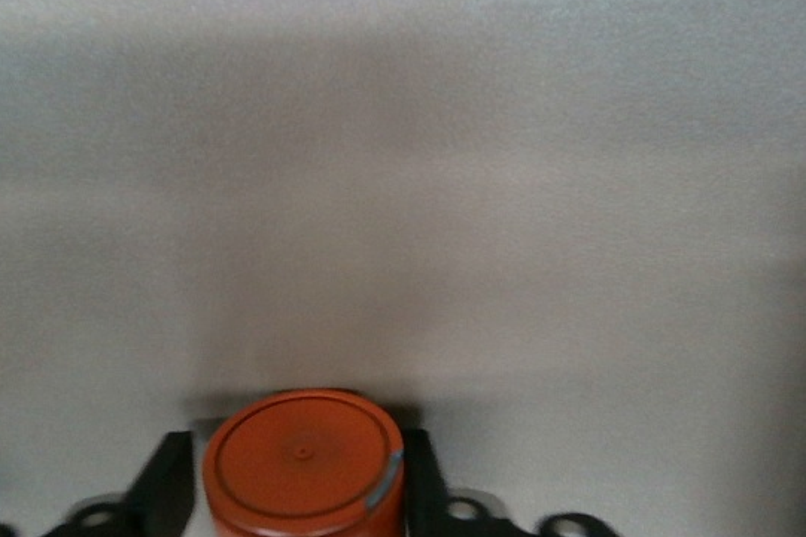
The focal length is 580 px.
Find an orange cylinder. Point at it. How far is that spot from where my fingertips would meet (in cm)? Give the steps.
Where the fingertips would meet: at (297, 459), depth ≈ 16.4 cm
Orange cylinder: at (304, 473), depth ≈ 12.3 cm
Forward = object depth - fingertip depth = 12.3 - 16.4 = -4.1 cm
Right of the fingertips ≈ 0.4 cm
Down from the fingertips ≈ -1.3 cm
Straight-line distance = √(forward² + right² + down²) = √((-4.1)² + 0.4² + (-1.3)²) = 4.3 cm
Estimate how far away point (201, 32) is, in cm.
11.6
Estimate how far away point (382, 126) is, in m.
0.121
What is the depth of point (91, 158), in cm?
12.6
